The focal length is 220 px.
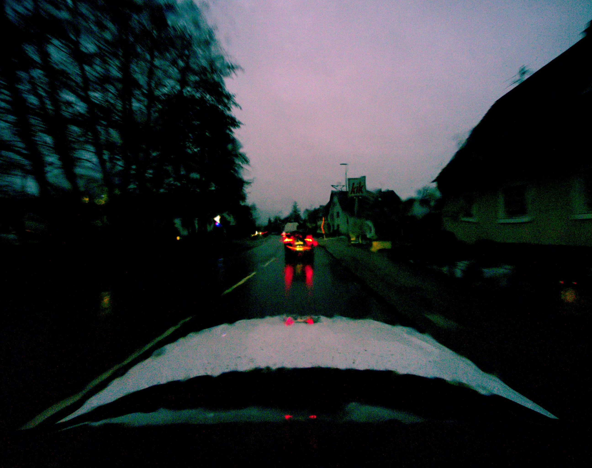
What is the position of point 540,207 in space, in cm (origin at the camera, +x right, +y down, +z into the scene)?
(801, -82, 737)

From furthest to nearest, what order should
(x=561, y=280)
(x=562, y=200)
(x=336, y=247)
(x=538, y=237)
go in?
(x=336, y=247)
(x=538, y=237)
(x=562, y=200)
(x=561, y=280)

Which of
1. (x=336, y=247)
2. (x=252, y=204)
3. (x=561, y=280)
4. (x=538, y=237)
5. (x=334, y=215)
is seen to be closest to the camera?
(x=561, y=280)

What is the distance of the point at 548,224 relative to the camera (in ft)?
23.3

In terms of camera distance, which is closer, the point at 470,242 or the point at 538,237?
the point at 538,237

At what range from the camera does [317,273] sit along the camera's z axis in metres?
8.02

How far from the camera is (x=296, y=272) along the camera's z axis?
12974 millimetres

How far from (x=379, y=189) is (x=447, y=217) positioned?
4428 cm

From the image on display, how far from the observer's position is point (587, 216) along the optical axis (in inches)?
240

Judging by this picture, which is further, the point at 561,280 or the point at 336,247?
the point at 336,247

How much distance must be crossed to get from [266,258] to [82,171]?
804 centimetres

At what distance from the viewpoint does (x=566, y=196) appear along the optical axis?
6621 millimetres

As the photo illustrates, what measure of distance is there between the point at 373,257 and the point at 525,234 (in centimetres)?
562

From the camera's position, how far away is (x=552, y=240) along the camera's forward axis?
702cm

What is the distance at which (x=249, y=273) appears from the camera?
784 centimetres

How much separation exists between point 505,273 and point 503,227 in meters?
5.50

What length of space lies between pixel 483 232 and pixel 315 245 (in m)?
7.95

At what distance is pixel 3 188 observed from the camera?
286 inches

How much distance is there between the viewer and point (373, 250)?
15.3 metres

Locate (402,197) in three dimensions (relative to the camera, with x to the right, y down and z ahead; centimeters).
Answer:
(1784, -610, 3872)

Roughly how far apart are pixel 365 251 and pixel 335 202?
39.5 metres

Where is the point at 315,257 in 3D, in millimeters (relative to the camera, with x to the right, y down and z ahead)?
(894, 1423, 12674)

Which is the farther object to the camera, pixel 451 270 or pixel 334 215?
pixel 334 215
